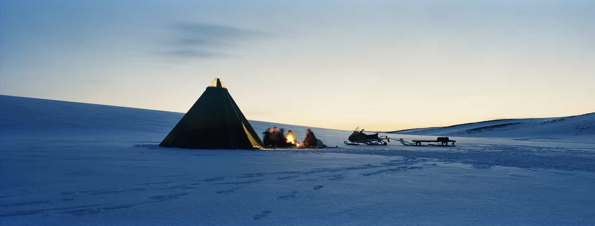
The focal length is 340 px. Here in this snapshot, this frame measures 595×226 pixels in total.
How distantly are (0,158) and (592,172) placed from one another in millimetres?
18308

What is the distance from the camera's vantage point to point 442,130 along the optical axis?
7925cm

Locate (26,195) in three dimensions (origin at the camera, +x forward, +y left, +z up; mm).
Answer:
(5734, 4558, -1385)

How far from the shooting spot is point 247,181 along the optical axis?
25.1 ft

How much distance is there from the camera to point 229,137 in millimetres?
17453

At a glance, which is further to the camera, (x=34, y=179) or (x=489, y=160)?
(x=489, y=160)

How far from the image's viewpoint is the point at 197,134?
17.5 meters

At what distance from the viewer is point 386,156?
1540 centimetres

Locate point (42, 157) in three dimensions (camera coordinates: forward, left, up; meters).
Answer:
(11.04, 8.26, -1.44)

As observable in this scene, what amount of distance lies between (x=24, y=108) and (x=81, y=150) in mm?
29202

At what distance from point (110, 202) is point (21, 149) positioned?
1144 cm

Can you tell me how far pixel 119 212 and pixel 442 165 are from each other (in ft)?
33.3

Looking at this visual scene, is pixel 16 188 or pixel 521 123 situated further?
pixel 521 123

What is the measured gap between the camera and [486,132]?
60.2 m

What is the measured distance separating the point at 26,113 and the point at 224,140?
27.4 m

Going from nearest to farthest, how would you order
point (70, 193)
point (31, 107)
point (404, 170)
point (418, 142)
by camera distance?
point (70, 193)
point (404, 170)
point (418, 142)
point (31, 107)

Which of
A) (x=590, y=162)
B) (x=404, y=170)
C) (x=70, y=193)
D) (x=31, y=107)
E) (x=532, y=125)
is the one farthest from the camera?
(x=532, y=125)

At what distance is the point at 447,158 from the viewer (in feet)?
48.4

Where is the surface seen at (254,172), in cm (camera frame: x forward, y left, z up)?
(899, 112, -157)

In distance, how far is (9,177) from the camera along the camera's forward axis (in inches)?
289

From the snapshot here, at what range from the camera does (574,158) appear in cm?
1502

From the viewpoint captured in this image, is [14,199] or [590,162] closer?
[14,199]

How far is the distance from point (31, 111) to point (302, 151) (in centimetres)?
3229
